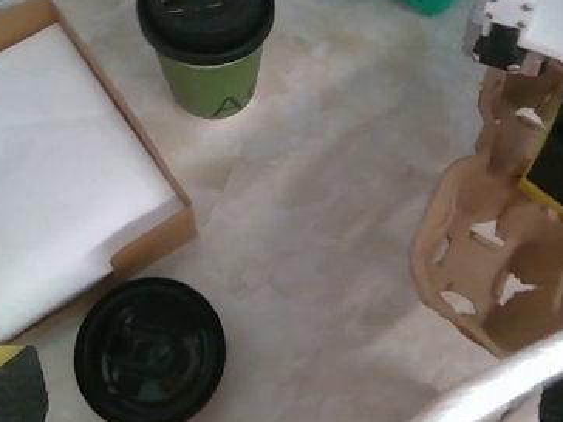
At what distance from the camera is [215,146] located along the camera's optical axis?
1.533ft

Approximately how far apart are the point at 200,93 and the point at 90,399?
20.5 centimetres

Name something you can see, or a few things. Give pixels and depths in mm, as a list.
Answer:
- loose black lid [149,351]: 389 mm
- moulded brown cup carrier [508,263]: 362 mm
- takeout coffee [206,31]: 359 mm

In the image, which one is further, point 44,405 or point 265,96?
point 265,96

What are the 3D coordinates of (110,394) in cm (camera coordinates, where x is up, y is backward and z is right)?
(-10.9, -37.2, -10.2)

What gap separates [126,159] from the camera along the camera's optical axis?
1.390 ft

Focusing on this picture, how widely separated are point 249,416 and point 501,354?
16.3 centimetres

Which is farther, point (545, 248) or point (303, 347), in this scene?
point (303, 347)

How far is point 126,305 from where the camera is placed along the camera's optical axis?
384 millimetres

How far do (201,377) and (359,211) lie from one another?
0.164m

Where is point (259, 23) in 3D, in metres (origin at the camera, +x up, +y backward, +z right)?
(0.117, -0.374, -0.014)

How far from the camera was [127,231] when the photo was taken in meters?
0.405

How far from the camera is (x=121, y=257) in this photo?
38.3 centimetres

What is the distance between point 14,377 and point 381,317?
13.98 inches

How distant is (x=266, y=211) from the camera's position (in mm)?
449

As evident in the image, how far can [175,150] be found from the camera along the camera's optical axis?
18.26 inches

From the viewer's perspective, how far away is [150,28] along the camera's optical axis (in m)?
0.370

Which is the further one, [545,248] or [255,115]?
[255,115]
